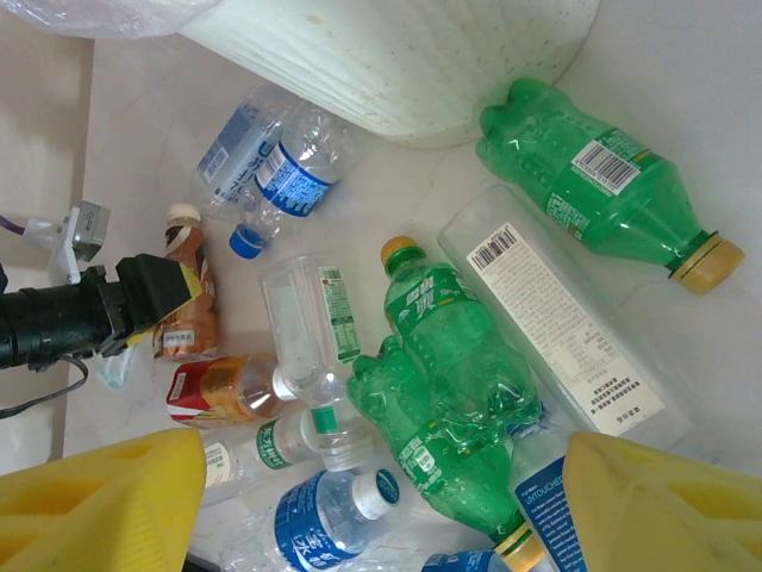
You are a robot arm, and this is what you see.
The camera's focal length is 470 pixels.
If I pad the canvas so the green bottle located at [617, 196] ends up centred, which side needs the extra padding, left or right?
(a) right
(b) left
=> (a) right
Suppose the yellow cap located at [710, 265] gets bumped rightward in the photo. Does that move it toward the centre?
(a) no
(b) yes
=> (a) no
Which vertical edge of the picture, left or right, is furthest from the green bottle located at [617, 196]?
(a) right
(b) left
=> (b) left
